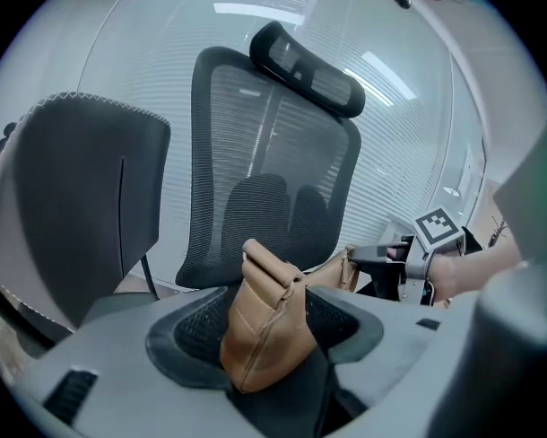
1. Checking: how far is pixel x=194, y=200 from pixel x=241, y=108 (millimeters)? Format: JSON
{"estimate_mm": 208}
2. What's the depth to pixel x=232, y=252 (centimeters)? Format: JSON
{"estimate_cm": 26.7}
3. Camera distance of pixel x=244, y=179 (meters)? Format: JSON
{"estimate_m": 0.260}
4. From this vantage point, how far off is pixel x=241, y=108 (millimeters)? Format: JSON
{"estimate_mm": 228}
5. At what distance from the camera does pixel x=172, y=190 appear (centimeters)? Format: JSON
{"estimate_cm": 39.2}
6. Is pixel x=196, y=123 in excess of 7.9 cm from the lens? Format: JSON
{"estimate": true}
